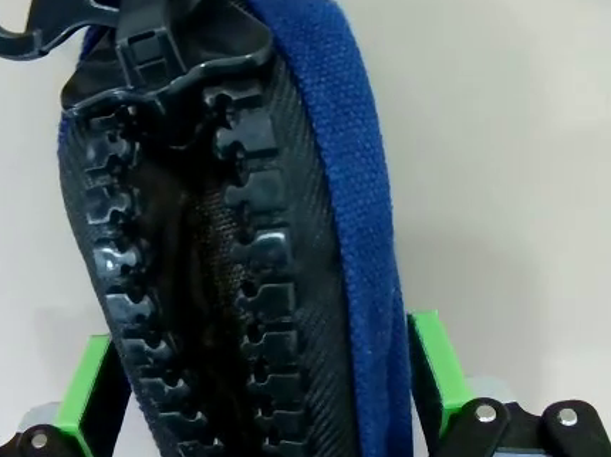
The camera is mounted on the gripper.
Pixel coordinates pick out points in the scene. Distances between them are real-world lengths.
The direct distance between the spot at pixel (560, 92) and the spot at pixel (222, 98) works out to 5.7 in.
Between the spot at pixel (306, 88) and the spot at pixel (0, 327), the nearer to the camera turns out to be the spot at pixel (306, 88).
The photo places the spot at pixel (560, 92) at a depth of 6.6 in.
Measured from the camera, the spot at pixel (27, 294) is 7.0 in away.
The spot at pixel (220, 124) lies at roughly 3.0 in from the camera.
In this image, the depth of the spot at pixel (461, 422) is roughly 3.9 in.
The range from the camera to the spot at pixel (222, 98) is 2.9 in.
